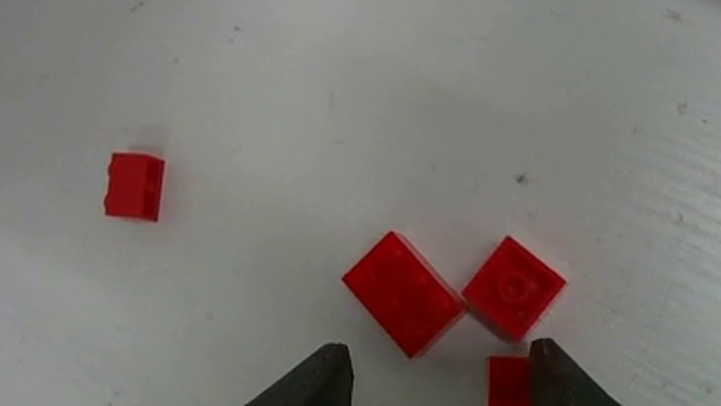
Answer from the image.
Input: How far away from the viewer does the tiny red brick located at (406, 295) sit in inches? Round it.
Output: 6 in.
Input: length the tiny red brick located at (406, 295) please
Answer in inches. Round it.
Output: close to 1 in
